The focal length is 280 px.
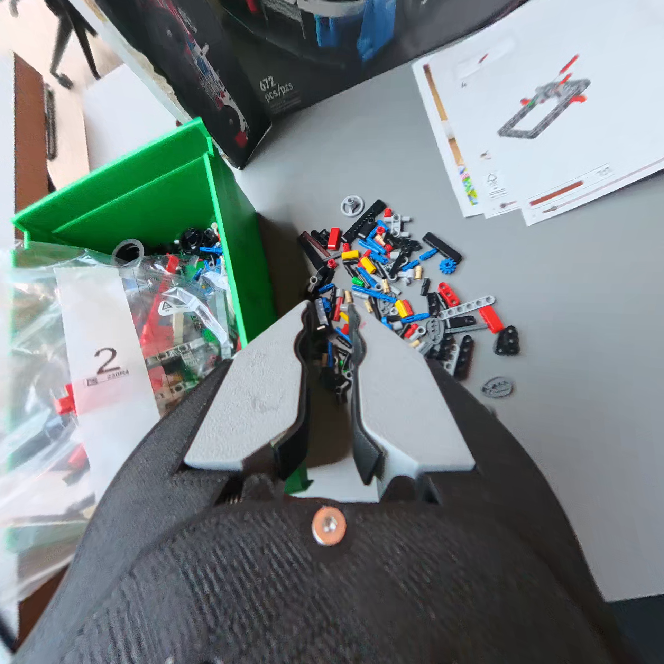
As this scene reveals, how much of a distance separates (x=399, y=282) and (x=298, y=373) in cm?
19.5

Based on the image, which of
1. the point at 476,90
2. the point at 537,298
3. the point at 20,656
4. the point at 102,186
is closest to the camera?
the point at 20,656

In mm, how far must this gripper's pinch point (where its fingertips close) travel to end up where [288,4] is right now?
280

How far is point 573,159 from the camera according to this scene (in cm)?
23.4

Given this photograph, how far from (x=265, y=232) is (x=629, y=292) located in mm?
326

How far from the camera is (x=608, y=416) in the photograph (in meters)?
0.204

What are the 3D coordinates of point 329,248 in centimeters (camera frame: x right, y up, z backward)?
(-0.3, 8.4, -28.0)

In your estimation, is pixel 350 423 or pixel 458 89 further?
pixel 458 89

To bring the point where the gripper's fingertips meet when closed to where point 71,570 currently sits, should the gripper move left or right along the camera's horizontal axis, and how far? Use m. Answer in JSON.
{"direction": "left", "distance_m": 0.044}

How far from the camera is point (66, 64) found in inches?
66.46

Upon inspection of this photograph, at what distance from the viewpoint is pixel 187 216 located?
301 millimetres

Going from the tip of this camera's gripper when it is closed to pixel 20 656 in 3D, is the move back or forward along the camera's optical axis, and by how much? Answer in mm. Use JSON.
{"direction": "back", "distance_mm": 112}

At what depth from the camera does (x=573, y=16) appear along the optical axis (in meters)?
0.243

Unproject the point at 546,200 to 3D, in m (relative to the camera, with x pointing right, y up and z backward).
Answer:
(0.183, 0.112, -0.237)

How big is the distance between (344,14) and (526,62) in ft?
0.568

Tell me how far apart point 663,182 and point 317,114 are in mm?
322

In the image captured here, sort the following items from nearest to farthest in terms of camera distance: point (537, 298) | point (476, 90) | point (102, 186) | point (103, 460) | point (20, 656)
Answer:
point (20, 656), point (103, 460), point (537, 298), point (102, 186), point (476, 90)

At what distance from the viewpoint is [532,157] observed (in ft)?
0.806

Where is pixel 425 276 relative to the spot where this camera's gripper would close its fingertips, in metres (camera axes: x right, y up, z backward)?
(0.086, 0.036, -0.103)

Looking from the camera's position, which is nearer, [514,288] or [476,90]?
[514,288]

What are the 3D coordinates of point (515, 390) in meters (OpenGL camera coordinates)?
(0.146, -0.047, -0.222)

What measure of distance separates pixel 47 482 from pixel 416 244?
312 millimetres

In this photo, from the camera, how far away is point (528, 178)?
0.802 ft

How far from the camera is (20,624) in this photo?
0.203 meters

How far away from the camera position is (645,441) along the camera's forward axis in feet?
0.643

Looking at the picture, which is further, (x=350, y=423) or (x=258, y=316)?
(x=350, y=423)

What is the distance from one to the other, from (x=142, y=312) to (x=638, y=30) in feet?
1.491
